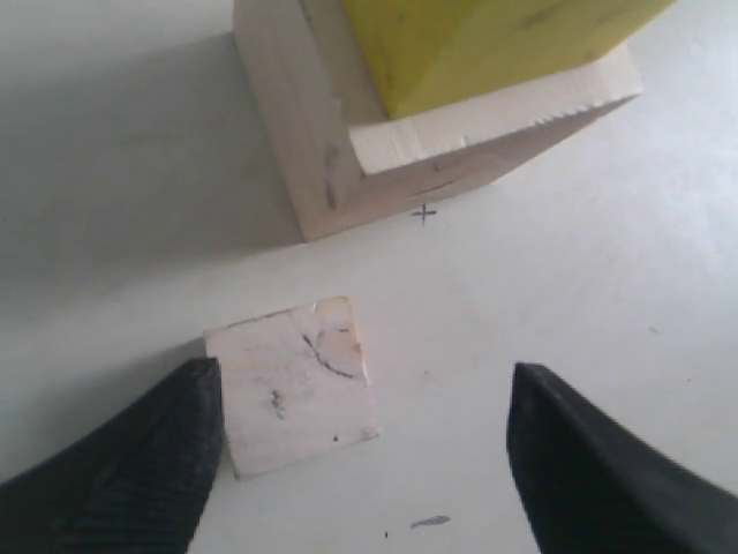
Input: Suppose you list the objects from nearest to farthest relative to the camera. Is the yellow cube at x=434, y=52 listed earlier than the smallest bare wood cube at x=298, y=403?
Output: yes
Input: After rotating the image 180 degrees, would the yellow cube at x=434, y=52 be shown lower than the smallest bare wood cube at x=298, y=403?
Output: yes
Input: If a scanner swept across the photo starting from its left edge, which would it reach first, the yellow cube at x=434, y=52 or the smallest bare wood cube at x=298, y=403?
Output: the smallest bare wood cube
